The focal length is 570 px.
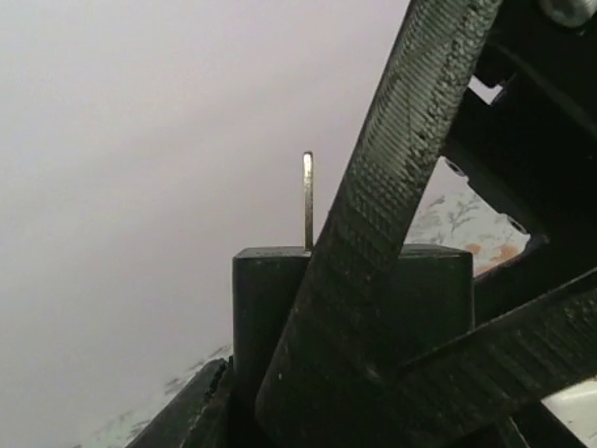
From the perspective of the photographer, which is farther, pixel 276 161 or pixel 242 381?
pixel 276 161

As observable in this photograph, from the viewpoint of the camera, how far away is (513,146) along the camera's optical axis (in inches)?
4.67

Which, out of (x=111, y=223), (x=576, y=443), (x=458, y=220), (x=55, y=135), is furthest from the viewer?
(x=458, y=220)

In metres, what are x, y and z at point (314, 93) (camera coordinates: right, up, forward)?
(0.018, 0.138, 0.595)

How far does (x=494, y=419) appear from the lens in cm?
6.8

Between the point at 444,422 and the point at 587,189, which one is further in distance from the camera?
the point at 587,189

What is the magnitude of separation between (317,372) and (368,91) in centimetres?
58.8

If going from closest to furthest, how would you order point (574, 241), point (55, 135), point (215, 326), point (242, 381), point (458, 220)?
point (242, 381), point (574, 241), point (55, 135), point (215, 326), point (458, 220)

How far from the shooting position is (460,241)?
2.136ft

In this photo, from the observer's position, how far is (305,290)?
7.4 centimetres

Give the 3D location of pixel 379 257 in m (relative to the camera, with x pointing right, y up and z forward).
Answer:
(0.010, -0.004, 0.070)

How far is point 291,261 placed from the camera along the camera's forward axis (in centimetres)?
8.8

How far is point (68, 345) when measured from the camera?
1.752 feet

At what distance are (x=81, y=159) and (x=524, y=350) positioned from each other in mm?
478

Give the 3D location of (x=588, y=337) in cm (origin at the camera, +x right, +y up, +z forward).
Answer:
(3.4, -1.3, 6.4)

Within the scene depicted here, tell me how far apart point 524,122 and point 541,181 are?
1.3 cm

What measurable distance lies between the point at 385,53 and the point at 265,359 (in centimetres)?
59.3

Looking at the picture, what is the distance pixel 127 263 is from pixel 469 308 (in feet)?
1.617

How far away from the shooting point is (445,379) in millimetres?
69

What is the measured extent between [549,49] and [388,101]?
22 mm

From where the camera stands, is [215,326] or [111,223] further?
[215,326]

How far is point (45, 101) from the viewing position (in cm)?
46.1

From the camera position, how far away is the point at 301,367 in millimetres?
74
